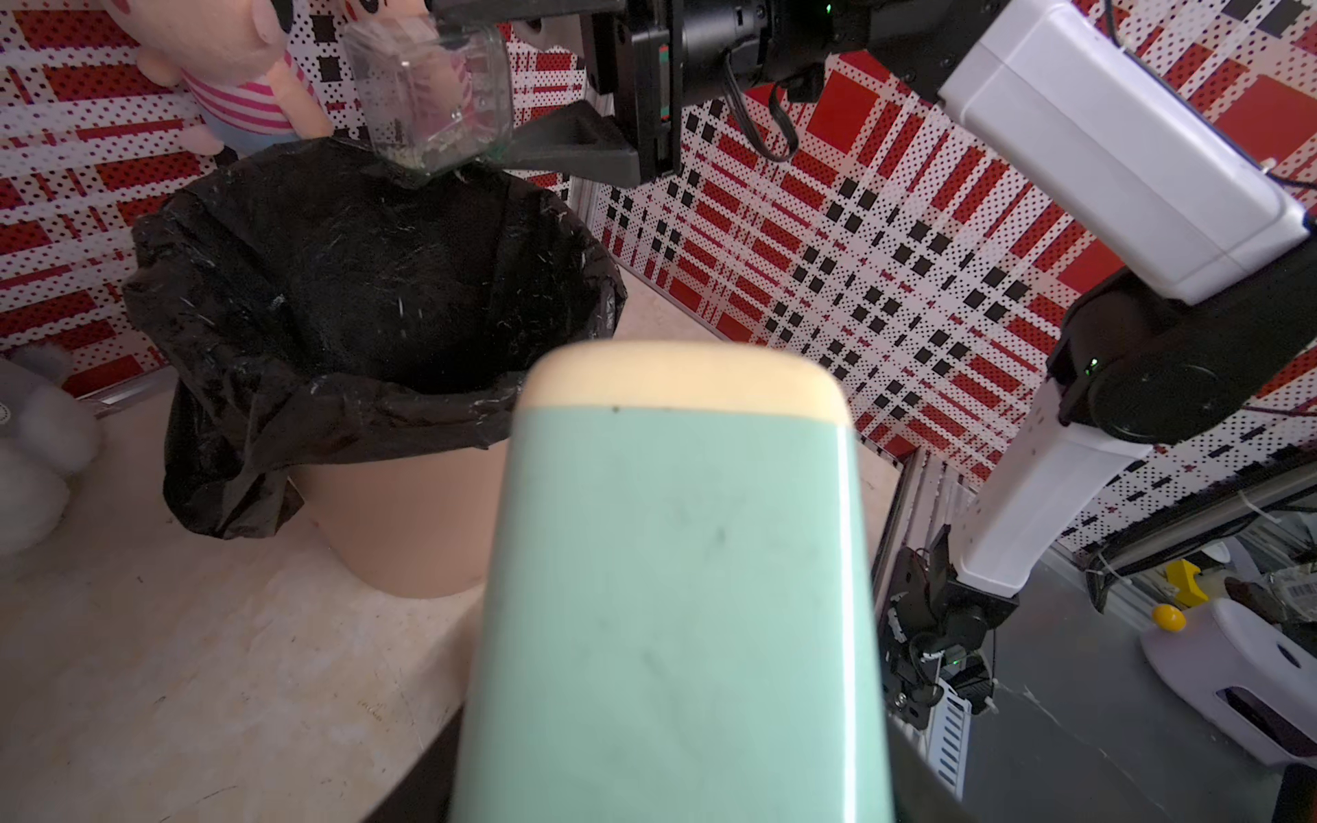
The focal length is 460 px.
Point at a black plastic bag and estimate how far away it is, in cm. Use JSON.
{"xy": [350, 306], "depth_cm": 36.3}
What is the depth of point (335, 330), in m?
0.36
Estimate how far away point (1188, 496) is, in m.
0.62
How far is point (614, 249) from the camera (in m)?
0.92
